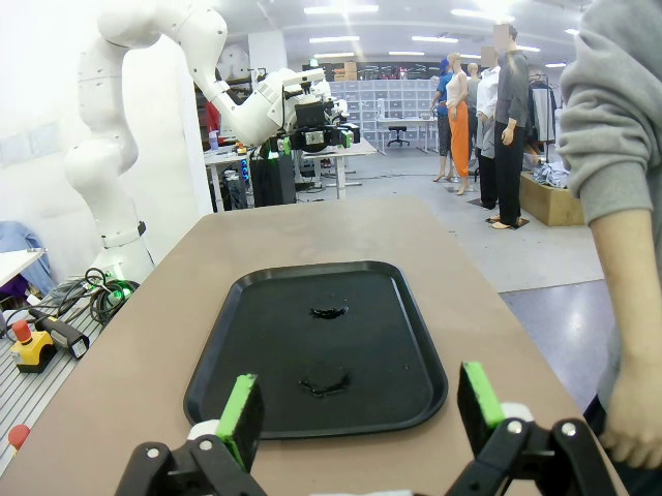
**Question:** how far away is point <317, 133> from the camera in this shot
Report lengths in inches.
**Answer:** 23.4

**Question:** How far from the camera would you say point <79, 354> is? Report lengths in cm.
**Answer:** 59.2

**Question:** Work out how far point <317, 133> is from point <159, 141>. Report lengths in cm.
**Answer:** 146.6

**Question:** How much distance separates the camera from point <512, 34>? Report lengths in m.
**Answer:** 2.567

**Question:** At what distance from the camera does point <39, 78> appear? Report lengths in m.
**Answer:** 1.466

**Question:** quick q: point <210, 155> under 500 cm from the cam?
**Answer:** yes

